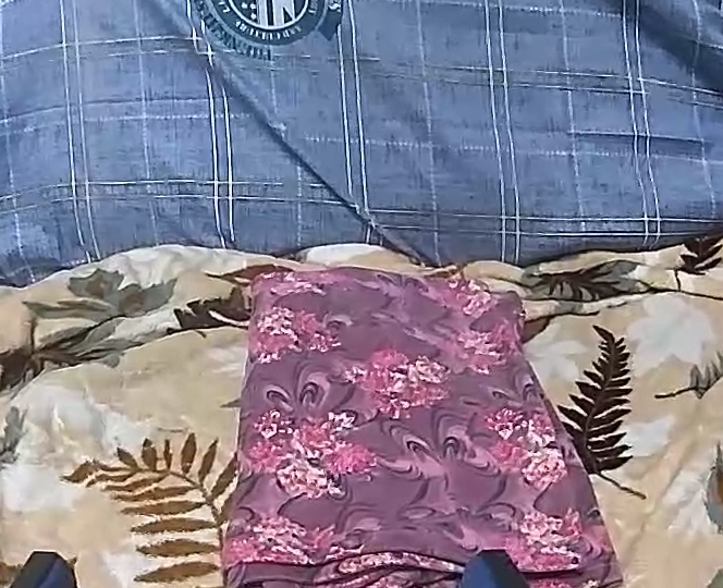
Which one is closer to the lens, the purple floral garment at [401, 445] or the point at [588, 216], in this image?
purple floral garment at [401, 445]

Which one is closer to the lens, the point at [173, 328] or the blue plaid pillow at [411, 75], in this image?
point at [173, 328]

Which one is closer to the lens, the point at [122, 12] or the point at [382, 316], in this image?
point at [382, 316]

Estimate the camera's range to the point at [94, 151]. In cm, please. Just the number.
64.5

Need depth of the point at [696, 333] from the camera. In cm, please. Just the number.
58.7

In this picture, how far from the camera is the point at [231, 283]? In cm, please. Just the number.
61.3

